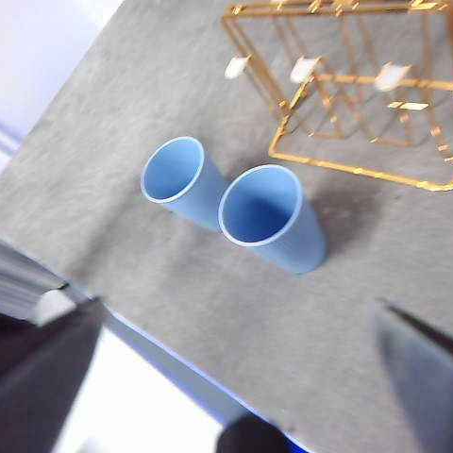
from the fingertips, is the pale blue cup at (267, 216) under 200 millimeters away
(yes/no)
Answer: no
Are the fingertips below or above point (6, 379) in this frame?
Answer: above
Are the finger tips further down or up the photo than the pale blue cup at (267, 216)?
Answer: down
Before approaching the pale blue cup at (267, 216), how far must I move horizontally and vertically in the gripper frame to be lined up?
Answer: right 24 millimeters / down 83 millimeters
